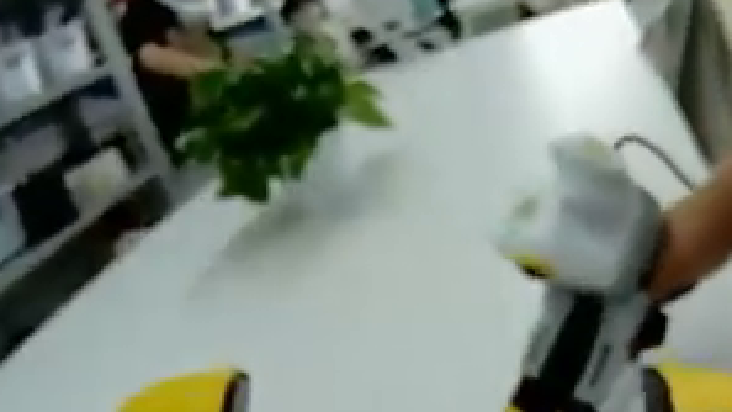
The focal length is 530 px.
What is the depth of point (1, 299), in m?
1.692
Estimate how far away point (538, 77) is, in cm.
118.1
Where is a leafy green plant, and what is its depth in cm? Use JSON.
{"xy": [264, 109], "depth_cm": 77.4}
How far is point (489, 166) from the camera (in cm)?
81.9
